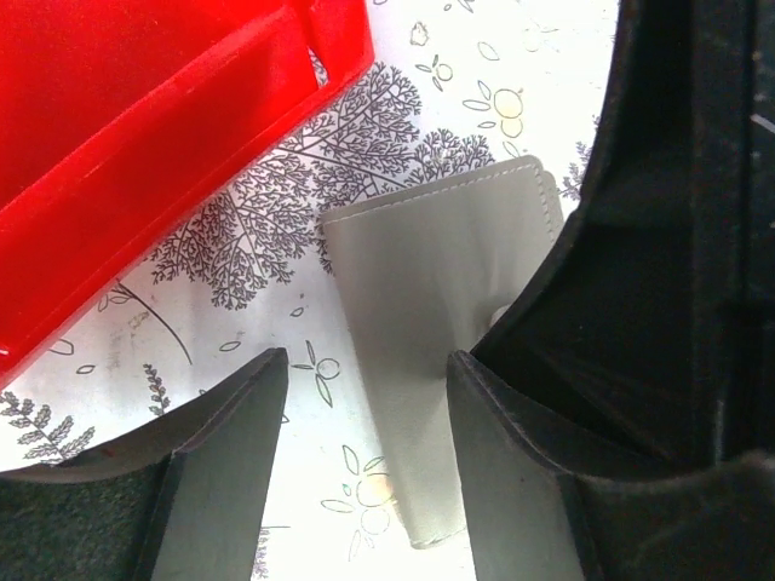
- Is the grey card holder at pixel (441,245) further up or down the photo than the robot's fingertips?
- up
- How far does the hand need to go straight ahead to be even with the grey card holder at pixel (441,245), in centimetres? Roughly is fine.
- 3 cm
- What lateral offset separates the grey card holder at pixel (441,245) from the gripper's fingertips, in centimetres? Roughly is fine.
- right: 2 cm
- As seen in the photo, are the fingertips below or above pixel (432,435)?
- above
